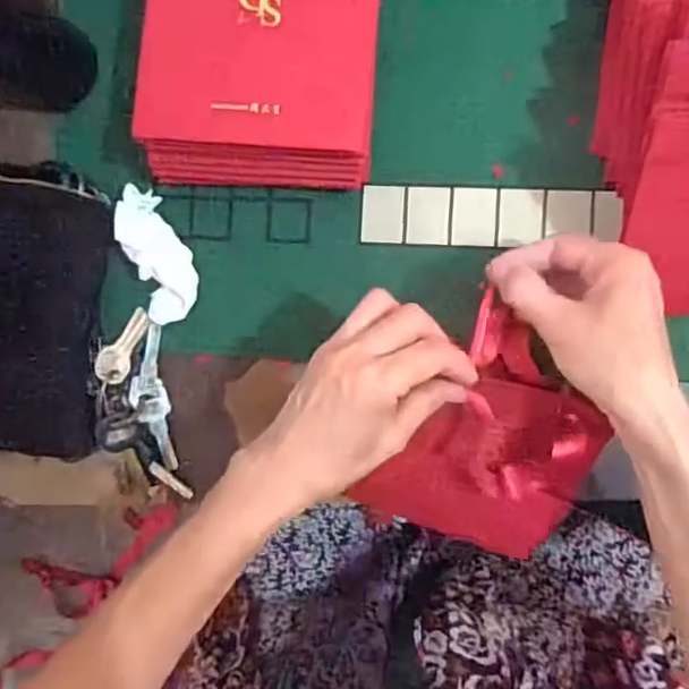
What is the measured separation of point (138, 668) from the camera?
0.357 m

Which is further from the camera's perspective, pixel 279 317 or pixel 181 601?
pixel 279 317

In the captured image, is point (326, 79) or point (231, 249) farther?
point (231, 249)

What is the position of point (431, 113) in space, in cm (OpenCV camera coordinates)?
(6.0, -15.9, 46.1)

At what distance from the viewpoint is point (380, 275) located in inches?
18.46

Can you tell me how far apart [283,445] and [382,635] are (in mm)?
187

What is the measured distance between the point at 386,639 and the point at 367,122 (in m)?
0.351

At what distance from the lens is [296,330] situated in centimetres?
48.4

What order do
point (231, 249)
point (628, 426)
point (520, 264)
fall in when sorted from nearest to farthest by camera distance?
1. point (628, 426)
2. point (520, 264)
3. point (231, 249)

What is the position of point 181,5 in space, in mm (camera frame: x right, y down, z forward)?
(-97, -203, 400)

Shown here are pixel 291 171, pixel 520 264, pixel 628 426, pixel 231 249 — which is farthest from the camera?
pixel 231 249

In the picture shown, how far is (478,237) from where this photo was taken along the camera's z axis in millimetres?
456

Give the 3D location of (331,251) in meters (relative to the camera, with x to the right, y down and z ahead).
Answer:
(-0.009, -0.066, 0.471)

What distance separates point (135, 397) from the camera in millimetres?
471

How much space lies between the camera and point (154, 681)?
363mm

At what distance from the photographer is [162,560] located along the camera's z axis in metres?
0.364

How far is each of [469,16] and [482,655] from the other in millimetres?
435

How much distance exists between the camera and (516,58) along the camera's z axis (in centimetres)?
45.4

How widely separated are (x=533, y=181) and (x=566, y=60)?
0.083 meters

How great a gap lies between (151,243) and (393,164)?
0.176 meters

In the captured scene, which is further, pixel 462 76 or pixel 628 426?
pixel 462 76

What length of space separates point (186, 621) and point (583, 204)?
1.165 feet

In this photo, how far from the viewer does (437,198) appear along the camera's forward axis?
18.09 inches
